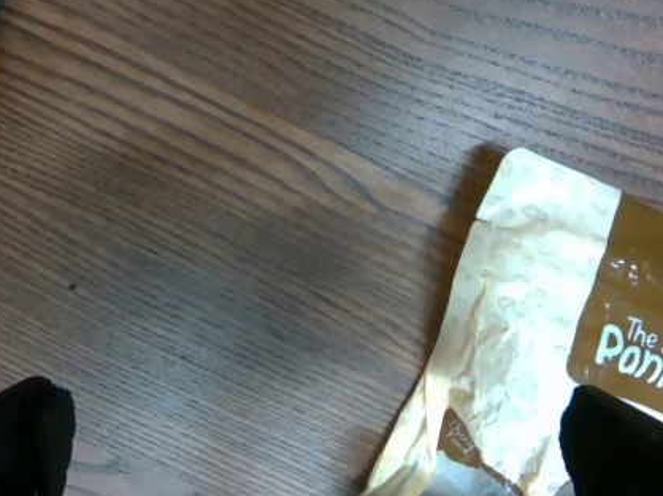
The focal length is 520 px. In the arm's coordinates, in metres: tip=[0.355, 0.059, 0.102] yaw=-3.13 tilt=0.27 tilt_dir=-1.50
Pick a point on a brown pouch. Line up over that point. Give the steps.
Brown pouch: at (606, 298)
Spot straight below the gripper: (313, 260)
Gap right in the image ≈ 0.099 m
Gap up in the image ≈ -0.004 m
Image right, in the arm's axes = (cos(yaw), sin(yaw)) = (cos(-3.13), sin(-3.13)) = (-1.000, -0.012)
Image up, in the arm's axes = (-sin(yaw), cos(yaw)) = (0.012, -1.000)
Move = gap right · image right + gap up · image up = 0.099 · (-1.000, -0.012) + (-0.004) · (0.012, -1.000) = (-0.099, 0.003) m
New position = tip + move = (0.355, 0.059) + (-0.099, 0.003) = (0.256, 0.062) m
Distance to move = √((-0.099)² + 0.003²) = 0.099 m
Lined up before the move (within 0.02 m)? 0.099 ≥ 0.02, so no
